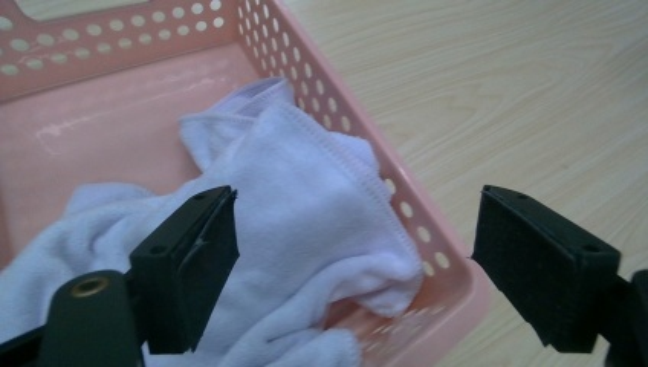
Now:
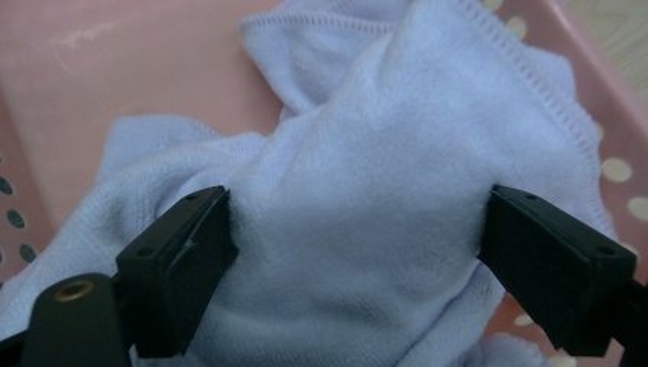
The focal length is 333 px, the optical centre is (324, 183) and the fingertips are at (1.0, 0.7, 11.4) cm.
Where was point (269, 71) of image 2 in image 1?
[193, 151]
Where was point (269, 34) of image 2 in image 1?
[195, 127]
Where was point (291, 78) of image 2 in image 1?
[207, 156]
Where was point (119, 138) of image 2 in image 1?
[79, 198]
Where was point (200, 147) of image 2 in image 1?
[135, 202]
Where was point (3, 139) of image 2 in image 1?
out of view
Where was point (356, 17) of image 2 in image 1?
[251, 117]
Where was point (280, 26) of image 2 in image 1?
[202, 122]
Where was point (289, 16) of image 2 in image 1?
[207, 115]
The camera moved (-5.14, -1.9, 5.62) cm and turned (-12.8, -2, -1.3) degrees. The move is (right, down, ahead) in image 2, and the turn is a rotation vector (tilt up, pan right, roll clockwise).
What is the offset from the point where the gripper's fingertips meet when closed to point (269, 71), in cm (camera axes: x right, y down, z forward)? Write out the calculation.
Same point in image 1: (193, 151)
Lens distortion: small
Without the rotation = (193, 151) rotated by (12.8, 2, 1.3) degrees = (202, 71)
Parallax in x = 202 − 269 = -67 px
Pixels from centre = 202 − 324 = -122 px
Depth = (focal length × move right − pixels from centre × move ahead) / parallax = (333 × (-5.14) − (-122) × 5.62) / (-67) = (-1711.62 − (-685.64)) / (-67) = -1025.98 / (-67) = 15.3 cm
Right of the camera = (x − centre x) × depth / focal length = (269 − 324) × 15.3 / 333 = -2.5 cm
Down from the camera = (y − centre y) × depth / focal length = (71 − 183) × 15.3 / 333 = -5.1 cm
From the fingertips = (right, down, depth) − fingertips = (-2.5, -5.1, 15.3) − (1.0, 0.7, 11.4) = (-3.5, -5.8, 3.9) cm
Between the fingers? no
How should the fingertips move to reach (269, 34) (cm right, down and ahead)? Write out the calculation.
Same point in image 1: (195, 127)
Lens distortion: small
Without the rotation = (195, 127) rotated by (12.8, 2, 1.3) degrees = (202, 44)
Parallax in x = 202 − 269 = -67 px
Pixels from centre = 202 − 324 = -122 px
Depth = (focal length × move right − pixels from centre × move ahead) / parallax = (333 × (-5.14) − (-122) × 5.62) / (-67) = (-1711.62 − (-685.64)) / (-67) = -1025.98 / (-67) = 15.3 cm
Right of the camera = (x − centre x) × depth / focal length = (269 − 324) × 15.3 / 333 = -2.5 cm
Down from the camera = (y − centre y) × depth / focal length = (34 − 183) × 15.3 / 333 = -6.8 cm
From the fingertips = (right, down, depth) − fingertips = (-2.5, -6.8, 15.3) − (1.0, 0.7, 11.4) = (-3.5, -7.5, 3.9) cm
Between the fingers? no
